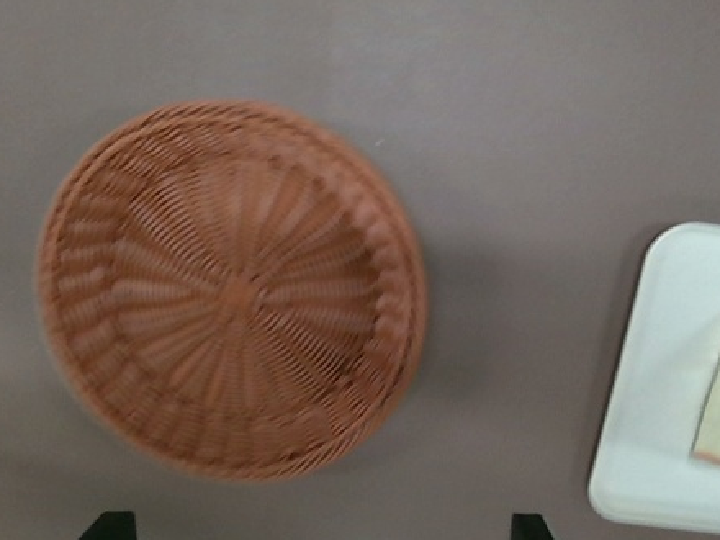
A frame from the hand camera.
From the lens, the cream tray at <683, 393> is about 52 cm away.
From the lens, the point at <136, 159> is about 48 cm away.
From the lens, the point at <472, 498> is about 56 cm away.
